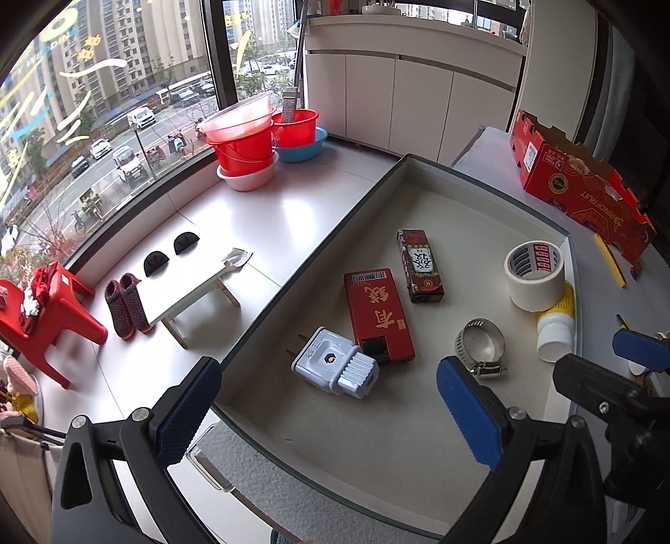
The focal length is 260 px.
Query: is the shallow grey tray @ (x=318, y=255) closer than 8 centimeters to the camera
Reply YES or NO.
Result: NO.
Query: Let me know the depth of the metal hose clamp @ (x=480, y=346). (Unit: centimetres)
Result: Roughly 15.4 centimeters.
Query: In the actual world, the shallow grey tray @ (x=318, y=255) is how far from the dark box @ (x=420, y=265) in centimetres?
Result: Roughly 7.6 centimeters.
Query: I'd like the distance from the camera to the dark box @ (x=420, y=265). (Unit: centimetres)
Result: Roughly 18.1 centimeters.
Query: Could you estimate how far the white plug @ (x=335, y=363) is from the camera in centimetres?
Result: Roughly 13.0 centimeters.
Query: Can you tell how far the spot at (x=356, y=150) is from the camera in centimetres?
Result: Roughly 140.8 centimeters.
